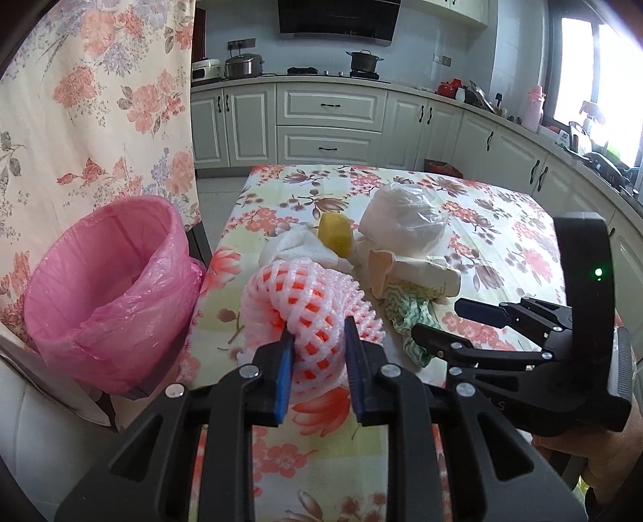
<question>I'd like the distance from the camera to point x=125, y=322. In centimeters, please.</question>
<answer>13.8 centimeters, roughly.</answer>
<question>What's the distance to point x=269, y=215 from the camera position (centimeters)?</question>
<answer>The depth is 36.3 centimeters.</answer>
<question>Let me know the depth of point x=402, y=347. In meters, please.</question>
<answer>Somewhere near 0.219 meters.</answer>
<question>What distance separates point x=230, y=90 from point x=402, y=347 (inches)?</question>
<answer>It comes to 72.0 inches.</answer>
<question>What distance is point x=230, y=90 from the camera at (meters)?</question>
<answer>1.320 meters, roughly.</answer>
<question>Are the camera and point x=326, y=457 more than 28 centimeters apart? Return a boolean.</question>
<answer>False</answer>
